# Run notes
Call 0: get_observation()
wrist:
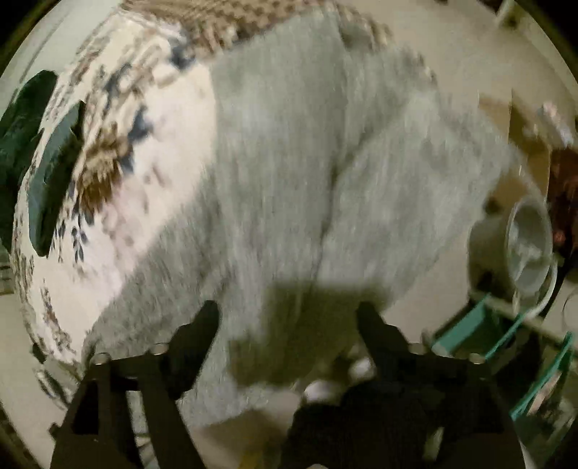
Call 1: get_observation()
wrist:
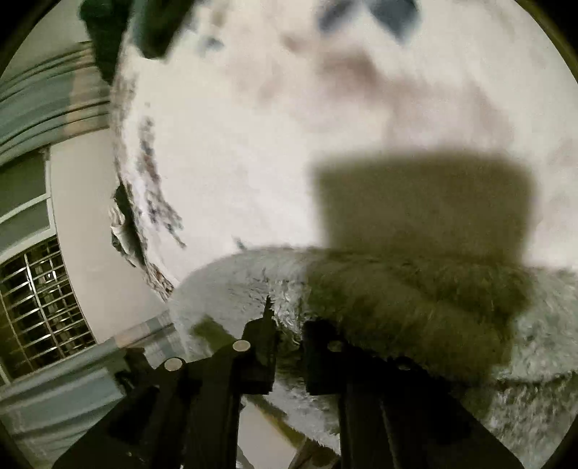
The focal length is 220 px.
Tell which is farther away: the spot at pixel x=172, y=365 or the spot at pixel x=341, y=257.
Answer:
the spot at pixel x=341, y=257
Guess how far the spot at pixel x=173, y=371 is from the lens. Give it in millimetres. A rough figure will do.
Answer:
65 millimeters
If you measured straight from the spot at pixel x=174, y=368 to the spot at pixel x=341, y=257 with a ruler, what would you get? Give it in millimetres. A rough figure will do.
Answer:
85 millimeters
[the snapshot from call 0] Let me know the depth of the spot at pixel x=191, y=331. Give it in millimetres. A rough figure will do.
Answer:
93 millimeters
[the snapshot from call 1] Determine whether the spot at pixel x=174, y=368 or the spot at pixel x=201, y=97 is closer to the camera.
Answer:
the spot at pixel x=174, y=368
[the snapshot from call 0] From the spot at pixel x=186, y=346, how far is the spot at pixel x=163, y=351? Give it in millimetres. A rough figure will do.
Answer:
11 millimeters
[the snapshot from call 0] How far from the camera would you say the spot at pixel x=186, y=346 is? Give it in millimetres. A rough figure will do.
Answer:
81 millimeters
